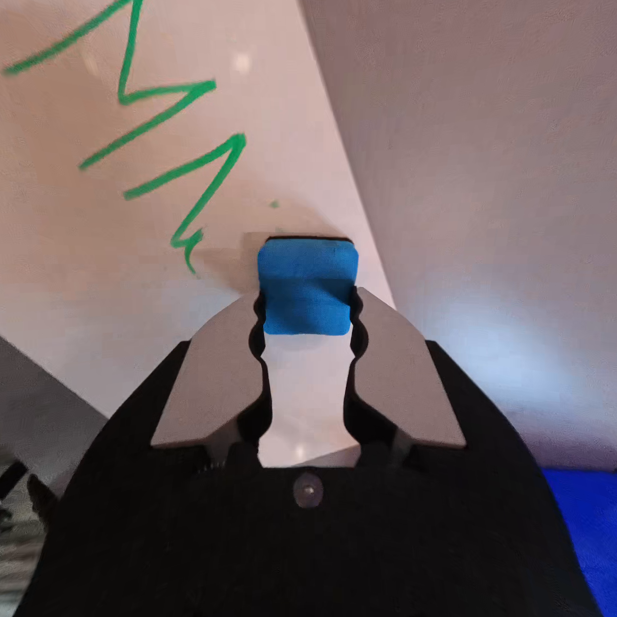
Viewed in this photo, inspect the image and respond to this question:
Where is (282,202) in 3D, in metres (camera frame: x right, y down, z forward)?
(-0.013, -0.054, 0.133)

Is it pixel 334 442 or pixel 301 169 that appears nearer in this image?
pixel 301 169

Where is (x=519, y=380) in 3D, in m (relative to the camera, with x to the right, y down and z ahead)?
(0.165, 0.057, 0.203)

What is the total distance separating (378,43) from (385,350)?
0.402 feet

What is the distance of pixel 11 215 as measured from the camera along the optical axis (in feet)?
0.427

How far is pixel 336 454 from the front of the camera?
9.38 inches

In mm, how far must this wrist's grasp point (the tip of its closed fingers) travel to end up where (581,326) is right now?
194

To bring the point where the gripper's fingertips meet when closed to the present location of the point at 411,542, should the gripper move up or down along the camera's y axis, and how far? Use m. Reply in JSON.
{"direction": "down", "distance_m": 0.047}

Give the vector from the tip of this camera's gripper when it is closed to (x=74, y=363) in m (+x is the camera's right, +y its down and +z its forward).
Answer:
(-0.160, 0.046, 0.033)

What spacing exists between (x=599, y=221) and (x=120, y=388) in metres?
0.321

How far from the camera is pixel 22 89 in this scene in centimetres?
10.7

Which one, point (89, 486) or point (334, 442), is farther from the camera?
point (334, 442)

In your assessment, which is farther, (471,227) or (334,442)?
(334,442)

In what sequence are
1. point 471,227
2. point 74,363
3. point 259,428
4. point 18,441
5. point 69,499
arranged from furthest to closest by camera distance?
1. point 18,441
2. point 74,363
3. point 471,227
4. point 259,428
5. point 69,499

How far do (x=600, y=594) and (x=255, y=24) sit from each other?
0.370 m

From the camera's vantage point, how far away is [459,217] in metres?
0.140

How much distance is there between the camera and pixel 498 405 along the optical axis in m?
0.216

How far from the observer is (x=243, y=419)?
67 mm

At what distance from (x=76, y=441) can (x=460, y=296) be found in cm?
31.7

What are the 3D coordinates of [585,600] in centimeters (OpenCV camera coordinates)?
(4.3, 4.6, 4.0)

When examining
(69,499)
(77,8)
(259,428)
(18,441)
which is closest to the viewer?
(69,499)

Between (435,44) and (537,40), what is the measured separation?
4.2cm

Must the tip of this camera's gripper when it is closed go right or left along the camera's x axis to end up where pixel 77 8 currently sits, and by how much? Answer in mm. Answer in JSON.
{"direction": "left", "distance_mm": 86}

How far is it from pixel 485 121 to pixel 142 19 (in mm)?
148

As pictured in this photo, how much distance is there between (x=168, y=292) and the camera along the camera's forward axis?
15.4cm

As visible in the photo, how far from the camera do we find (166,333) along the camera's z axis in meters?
0.168

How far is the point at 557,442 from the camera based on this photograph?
24.4 cm
